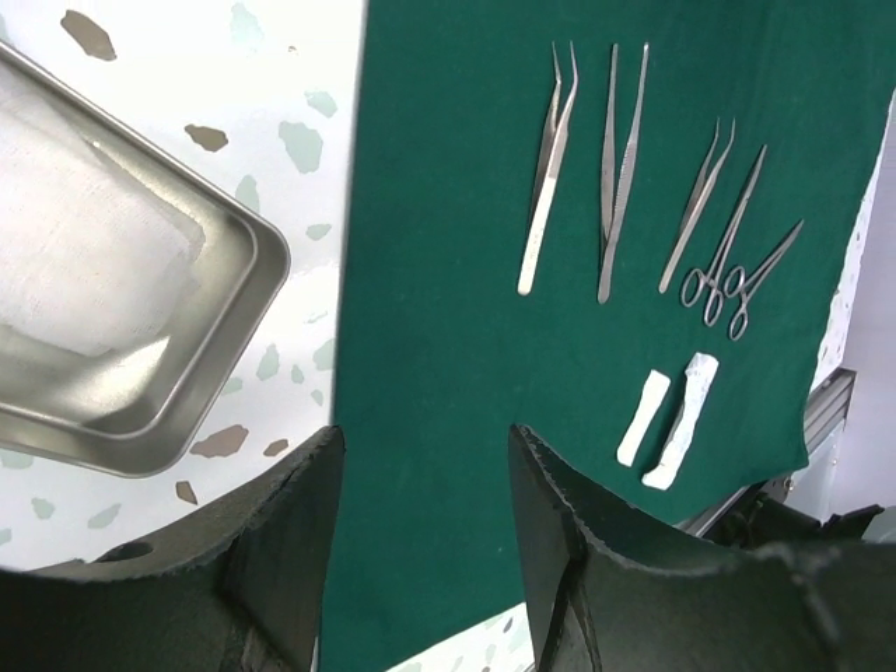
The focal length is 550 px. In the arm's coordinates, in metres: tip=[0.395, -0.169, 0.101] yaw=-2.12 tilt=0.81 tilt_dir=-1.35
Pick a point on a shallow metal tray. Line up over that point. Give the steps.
Shallow metal tray: pixel (126, 280)
Where the gripper would land: (298, 346)
Gap right in the image: about -0.056 m
Gap up in the image: about 0.035 m
Image right, in the arm's axes = (cos(yaw), sin(yaw)) = (cos(-2.12), sin(-2.12)) = (-0.522, -0.853)
Image up, in the arm's axes = (-sin(yaw), cos(yaw)) = (0.853, -0.522)
Move = gap right * image right + gap up * image up = -0.056 * (-0.522, -0.853) + 0.035 * (0.853, -0.522) = (0.059, 0.029) m
Goal = tip + move = (0.395, -0.169) + (0.059, 0.029) = (0.454, -0.140) m
Distance to move = sqrt(0.059^2 + 0.029^2) = 0.066 m
Lined up before moving (within 0.02 m)? 0.066 >= 0.02, so no
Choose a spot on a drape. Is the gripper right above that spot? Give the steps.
Drape: pixel (434, 350)
Where the gripper would land: (298, 346)
Gap right in the image: about 0.065 m
Gap up in the image: about -0.015 m
Image right, in the arm's axes = (cos(yaw), sin(yaw)) = (cos(-2.12), sin(-2.12)) = (-0.522, -0.853)
Image up, in the arm's axes = (-sin(yaw), cos(yaw)) = (0.853, -0.522)
Move = gap right * image right + gap up * image up = 0.065 * (-0.522, -0.853) + (-0.015) * (0.853, -0.522) = (-0.047, -0.048) m
Goal = tip + move = (0.395, -0.169) + (-0.047, -0.048) = (0.348, -0.217) m
Distance to move = sqrt((-0.047)^2 + (-0.048)^2) = 0.067 m
Lined up (within 0.02 m)? 0.067 >= 0.02, so no
